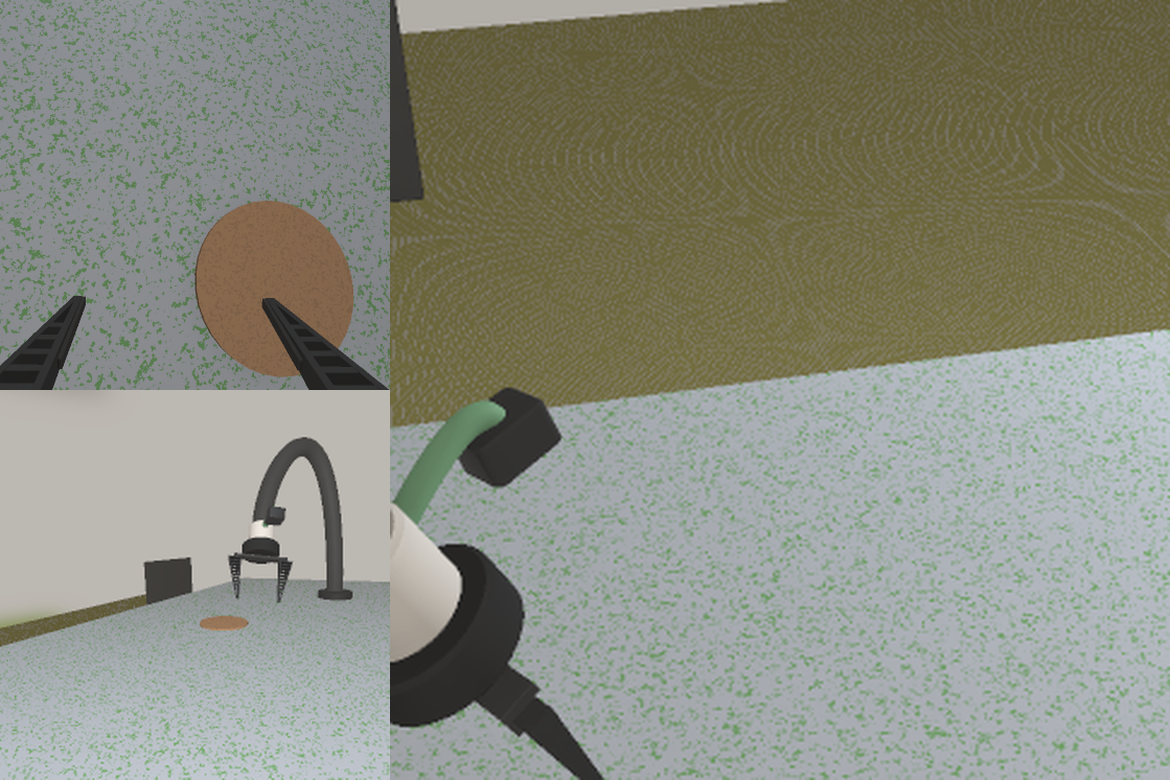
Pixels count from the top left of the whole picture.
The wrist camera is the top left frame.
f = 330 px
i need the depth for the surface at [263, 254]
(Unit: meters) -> About 0.213 meters
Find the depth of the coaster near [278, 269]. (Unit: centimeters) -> About 21.4 centimeters
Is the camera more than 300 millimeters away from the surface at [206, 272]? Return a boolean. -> False
